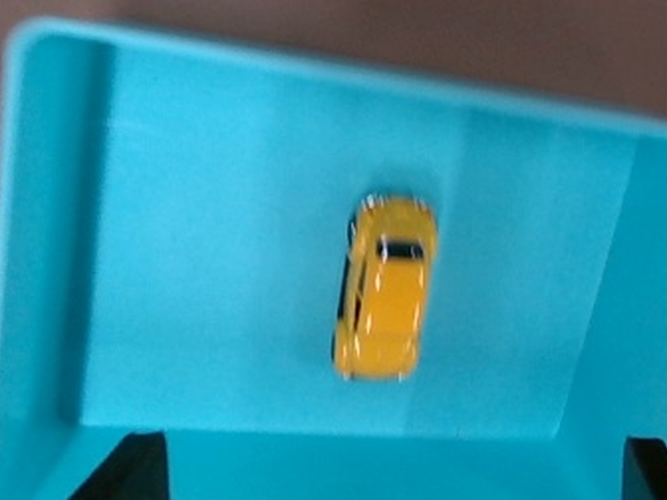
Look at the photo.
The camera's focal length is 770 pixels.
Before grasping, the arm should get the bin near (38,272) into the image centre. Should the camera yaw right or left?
left
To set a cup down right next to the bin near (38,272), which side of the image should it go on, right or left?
left
